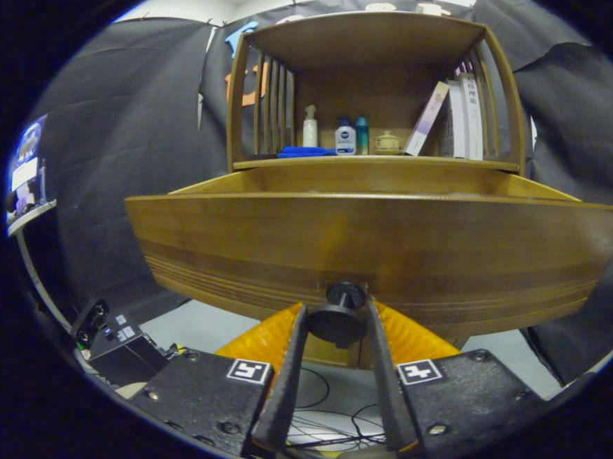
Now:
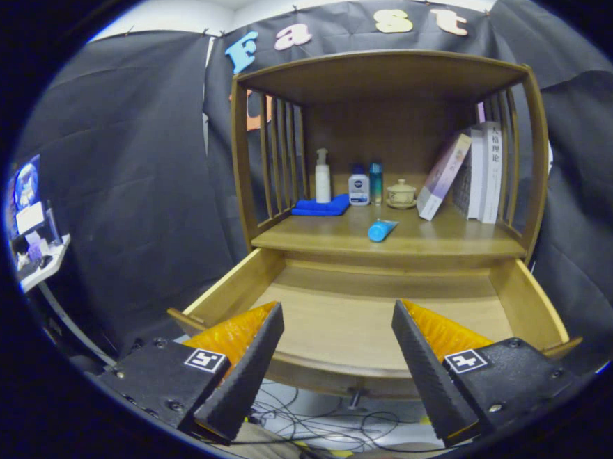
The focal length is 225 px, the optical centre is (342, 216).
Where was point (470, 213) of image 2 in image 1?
[456, 153]
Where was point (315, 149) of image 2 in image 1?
[304, 109]
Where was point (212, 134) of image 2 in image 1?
[206, 113]
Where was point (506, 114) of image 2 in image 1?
[477, 65]
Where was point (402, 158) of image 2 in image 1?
[387, 117]
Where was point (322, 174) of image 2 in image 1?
[309, 126]
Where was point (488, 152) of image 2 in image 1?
[466, 97]
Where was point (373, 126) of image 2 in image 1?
[358, 88]
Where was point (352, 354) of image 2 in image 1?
hidden
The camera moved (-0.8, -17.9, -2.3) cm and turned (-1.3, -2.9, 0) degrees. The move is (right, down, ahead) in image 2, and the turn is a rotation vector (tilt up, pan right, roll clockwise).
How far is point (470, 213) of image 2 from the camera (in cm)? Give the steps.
Match in image 1: (456, 153)
Lens distortion: too large to triangulate
Depth ≈ 47.2 cm
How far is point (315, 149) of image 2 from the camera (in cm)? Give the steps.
Match in image 1: (304, 109)
Lens distortion: too large to triangulate
Depth ≈ 68.5 cm
